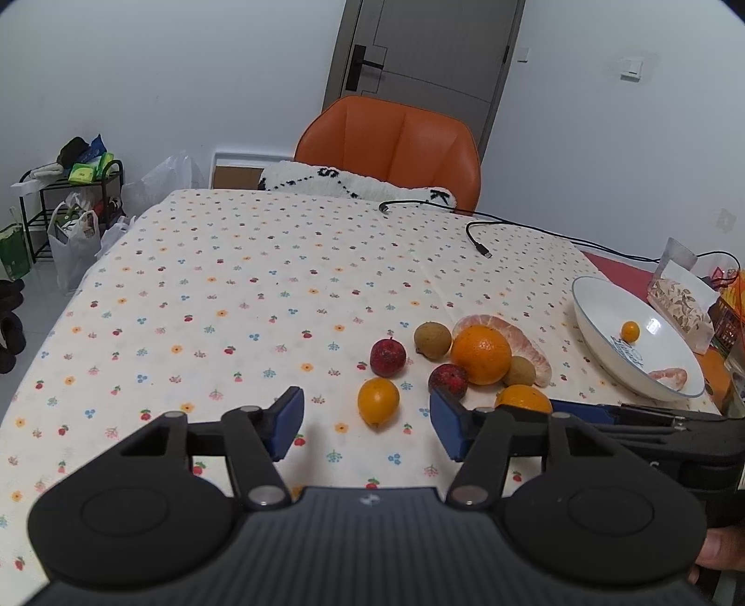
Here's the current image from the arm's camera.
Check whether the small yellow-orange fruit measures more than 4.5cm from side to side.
no
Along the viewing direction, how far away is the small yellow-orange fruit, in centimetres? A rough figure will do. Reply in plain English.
The estimated depth of the small yellow-orange fruit from the camera is 19cm.
